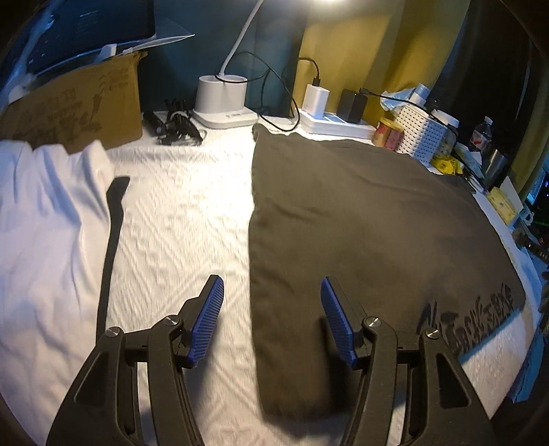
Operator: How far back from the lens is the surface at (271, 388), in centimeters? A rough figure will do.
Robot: About 10 cm from the camera.
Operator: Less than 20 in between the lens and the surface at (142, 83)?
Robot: Yes
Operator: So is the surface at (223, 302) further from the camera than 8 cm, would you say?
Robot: Yes
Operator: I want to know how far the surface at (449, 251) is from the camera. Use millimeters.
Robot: Approximately 200 mm.
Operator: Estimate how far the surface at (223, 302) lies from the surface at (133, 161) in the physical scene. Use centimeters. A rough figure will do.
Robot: I get 20 cm.
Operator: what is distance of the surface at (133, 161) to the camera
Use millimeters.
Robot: I'd estimate 202 mm.
